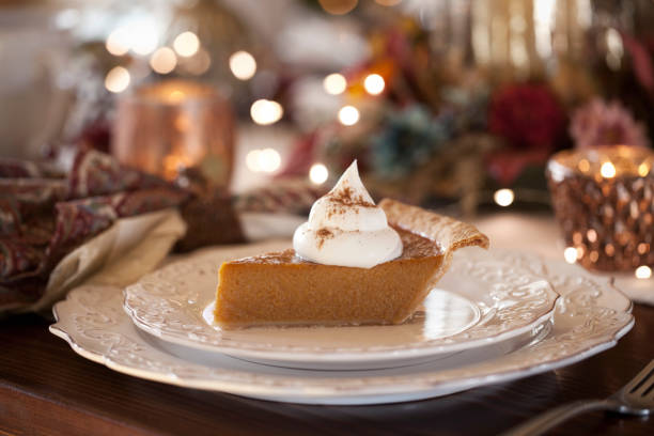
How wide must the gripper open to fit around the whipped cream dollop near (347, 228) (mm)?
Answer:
50
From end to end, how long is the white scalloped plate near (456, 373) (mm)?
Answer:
257
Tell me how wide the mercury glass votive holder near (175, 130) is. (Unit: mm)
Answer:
87
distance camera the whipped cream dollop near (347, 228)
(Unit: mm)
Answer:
600
